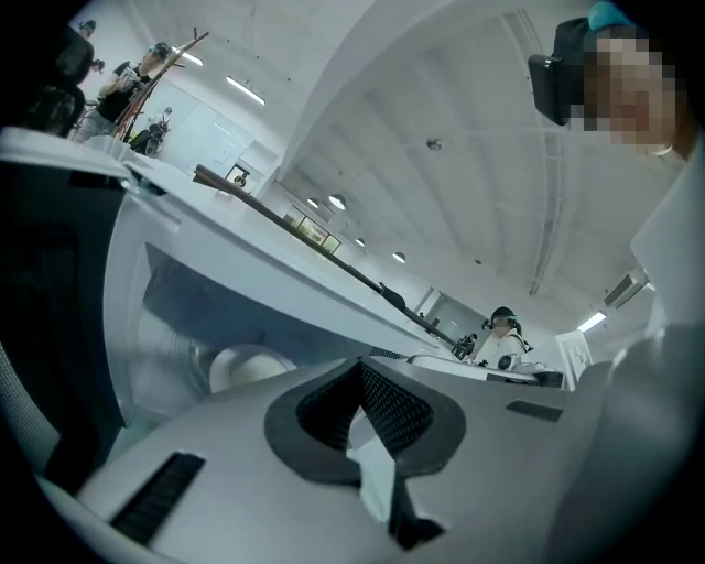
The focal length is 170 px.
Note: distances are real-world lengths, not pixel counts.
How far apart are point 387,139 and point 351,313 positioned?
337.9cm

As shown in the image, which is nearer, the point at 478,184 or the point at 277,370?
the point at 277,370

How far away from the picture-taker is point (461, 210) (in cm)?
294.0

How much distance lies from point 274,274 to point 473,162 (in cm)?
310.9

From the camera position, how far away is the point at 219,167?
2726 mm

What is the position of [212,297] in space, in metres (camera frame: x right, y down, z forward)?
(-0.289, 0.040, 0.279)

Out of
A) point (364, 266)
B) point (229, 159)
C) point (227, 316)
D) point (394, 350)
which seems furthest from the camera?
point (364, 266)

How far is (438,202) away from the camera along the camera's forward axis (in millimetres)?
3103

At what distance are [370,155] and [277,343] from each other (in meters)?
3.742

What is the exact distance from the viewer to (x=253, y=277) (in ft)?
0.278

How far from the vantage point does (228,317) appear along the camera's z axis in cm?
27.3

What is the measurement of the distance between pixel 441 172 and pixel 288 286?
337.2 cm

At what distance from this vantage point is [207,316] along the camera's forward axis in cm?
23.4

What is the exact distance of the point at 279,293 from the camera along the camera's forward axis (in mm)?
95

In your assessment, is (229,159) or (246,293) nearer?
(246,293)

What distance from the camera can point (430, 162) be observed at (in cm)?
237.5

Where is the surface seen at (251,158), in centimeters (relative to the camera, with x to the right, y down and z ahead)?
(-249.3, -295.6, 316.9)

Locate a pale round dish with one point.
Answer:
(245,370)
